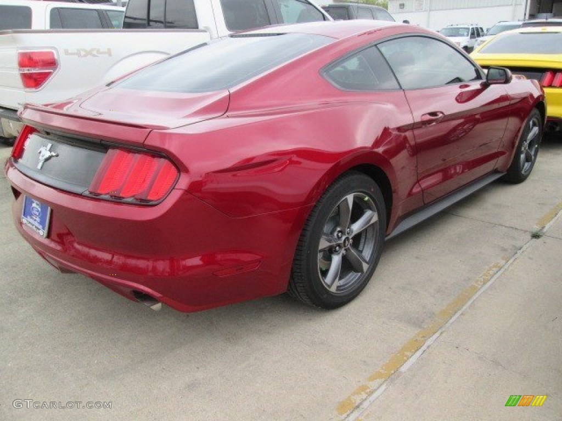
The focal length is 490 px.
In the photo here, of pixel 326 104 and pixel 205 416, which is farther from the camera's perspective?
pixel 326 104

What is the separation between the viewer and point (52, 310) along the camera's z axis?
282 centimetres

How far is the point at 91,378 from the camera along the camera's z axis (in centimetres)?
228

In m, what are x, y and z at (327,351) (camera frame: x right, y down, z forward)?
(0.23, 0.70, 2.43)

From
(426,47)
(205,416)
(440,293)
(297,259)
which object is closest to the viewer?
(205,416)

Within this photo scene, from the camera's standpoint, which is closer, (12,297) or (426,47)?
(12,297)

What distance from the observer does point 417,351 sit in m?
2.40

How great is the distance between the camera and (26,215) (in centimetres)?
255

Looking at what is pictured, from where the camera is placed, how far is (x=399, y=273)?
3.17 metres

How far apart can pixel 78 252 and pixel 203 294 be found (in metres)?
0.60

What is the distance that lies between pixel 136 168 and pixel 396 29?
6.93ft

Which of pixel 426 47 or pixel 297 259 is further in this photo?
pixel 426 47

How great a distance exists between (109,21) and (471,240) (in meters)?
6.24

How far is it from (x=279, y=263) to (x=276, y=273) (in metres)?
0.06

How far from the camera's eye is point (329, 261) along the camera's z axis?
2768mm

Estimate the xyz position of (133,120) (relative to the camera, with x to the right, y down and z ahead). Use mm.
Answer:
(-653, -398, 2180)

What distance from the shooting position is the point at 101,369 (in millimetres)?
2336

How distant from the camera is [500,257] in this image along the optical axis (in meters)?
3.33

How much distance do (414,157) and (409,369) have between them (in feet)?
4.29

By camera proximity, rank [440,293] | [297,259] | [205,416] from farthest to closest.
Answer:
1. [440,293]
2. [297,259]
3. [205,416]

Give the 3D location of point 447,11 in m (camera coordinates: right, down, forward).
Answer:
(13.51, -16.14, 39.88)

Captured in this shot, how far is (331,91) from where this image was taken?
267 cm

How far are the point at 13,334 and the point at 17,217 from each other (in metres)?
0.62
